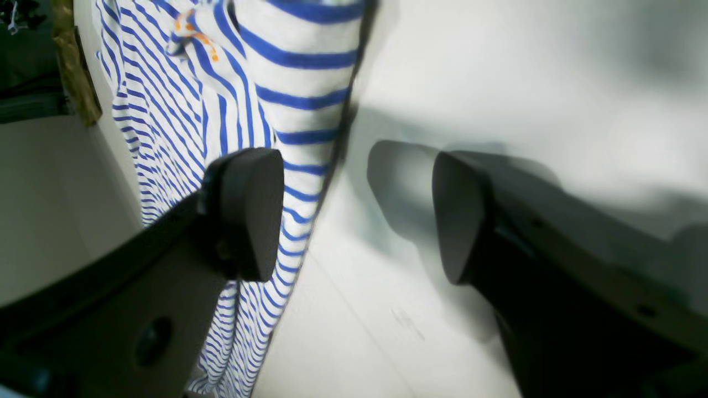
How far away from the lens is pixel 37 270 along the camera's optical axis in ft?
2.01

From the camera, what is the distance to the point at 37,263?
0.62 meters

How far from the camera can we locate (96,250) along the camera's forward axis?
2.228 ft

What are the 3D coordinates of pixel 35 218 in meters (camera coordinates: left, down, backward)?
(0.699, 0.042, -0.652)

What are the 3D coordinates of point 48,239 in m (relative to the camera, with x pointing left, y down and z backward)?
(0.665, 0.087, -0.646)

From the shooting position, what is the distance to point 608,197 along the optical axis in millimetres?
75

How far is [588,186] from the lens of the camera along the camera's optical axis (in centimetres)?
7.7

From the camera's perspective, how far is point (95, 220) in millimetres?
704

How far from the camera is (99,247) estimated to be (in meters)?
0.69

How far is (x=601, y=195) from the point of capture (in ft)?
0.25

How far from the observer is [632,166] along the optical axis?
0.07 m
